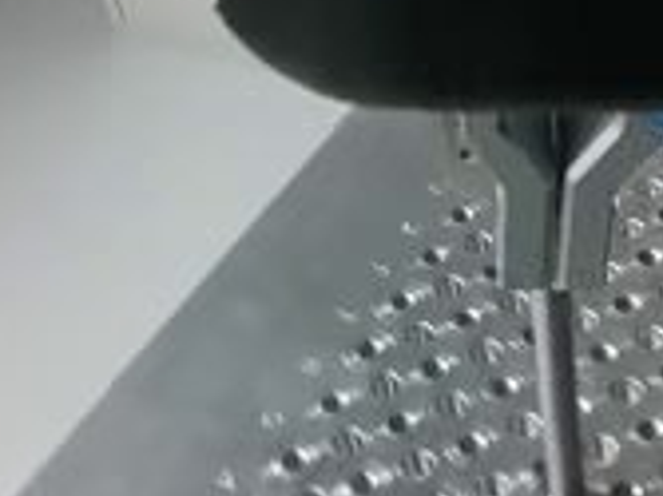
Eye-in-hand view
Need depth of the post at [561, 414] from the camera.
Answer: 25.6 centimeters
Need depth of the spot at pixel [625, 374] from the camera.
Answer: 31.2 centimeters
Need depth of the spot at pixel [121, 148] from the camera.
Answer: 168.5 centimeters
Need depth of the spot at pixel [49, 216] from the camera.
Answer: 159.6 centimeters
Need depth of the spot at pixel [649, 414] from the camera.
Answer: 30.1 centimeters
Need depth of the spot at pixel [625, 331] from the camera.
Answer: 32.3 centimeters
